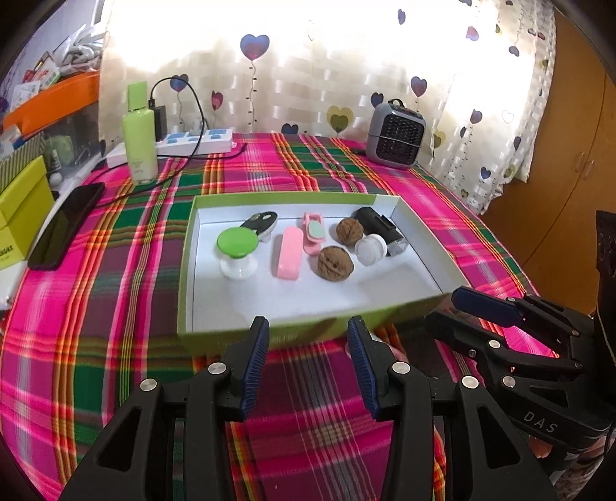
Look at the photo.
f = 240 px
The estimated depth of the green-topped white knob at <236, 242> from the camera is 7 inches.
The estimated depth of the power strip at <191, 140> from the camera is 13 inches.
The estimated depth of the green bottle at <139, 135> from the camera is 9 inches.
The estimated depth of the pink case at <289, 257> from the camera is 7 inches.
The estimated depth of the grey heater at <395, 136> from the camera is 15 inches.
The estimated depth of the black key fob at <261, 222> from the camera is 8 inches.
